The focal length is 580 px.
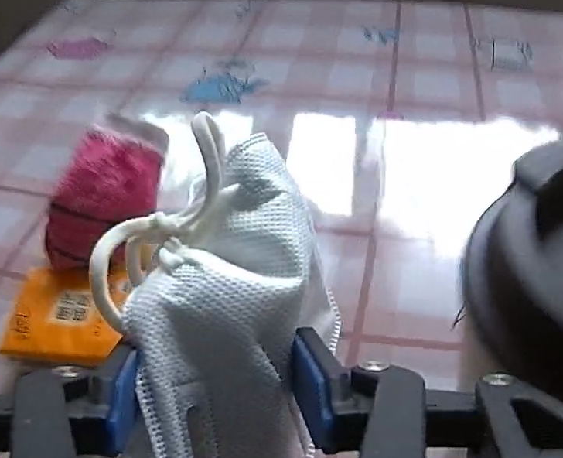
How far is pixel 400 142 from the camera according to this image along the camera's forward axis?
356 mm

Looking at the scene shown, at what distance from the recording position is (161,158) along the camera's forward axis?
0.27 metres

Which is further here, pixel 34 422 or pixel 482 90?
pixel 482 90

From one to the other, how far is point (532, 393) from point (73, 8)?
0.61 m

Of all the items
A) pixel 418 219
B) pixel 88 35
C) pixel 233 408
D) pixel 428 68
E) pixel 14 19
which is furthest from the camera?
pixel 14 19

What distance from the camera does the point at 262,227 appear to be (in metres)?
0.14

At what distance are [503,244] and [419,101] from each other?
28.1 cm

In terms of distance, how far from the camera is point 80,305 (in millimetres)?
247

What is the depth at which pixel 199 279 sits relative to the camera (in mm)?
121

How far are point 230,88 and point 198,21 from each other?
0.446ft

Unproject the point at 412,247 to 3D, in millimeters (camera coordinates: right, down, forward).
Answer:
(68, 10, 292)

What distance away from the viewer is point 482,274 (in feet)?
0.43

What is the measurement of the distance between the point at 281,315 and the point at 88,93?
0.36 metres

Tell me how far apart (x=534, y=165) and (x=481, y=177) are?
197mm

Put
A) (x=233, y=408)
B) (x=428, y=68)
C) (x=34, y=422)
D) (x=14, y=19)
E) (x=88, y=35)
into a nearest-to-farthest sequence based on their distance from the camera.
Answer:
(x=34, y=422), (x=233, y=408), (x=428, y=68), (x=88, y=35), (x=14, y=19)

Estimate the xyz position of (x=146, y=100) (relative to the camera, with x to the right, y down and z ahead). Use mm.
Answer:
(-100, -96, 414)

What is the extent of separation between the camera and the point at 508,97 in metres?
0.39

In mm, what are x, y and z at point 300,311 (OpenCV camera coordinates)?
(4, 19, 131)

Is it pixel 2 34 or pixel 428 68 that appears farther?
pixel 2 34

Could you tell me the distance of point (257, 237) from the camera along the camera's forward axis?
0.14 m

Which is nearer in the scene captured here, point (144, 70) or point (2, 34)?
point (144, 70)

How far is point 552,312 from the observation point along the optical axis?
109 millimetres

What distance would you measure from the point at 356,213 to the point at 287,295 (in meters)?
0.19
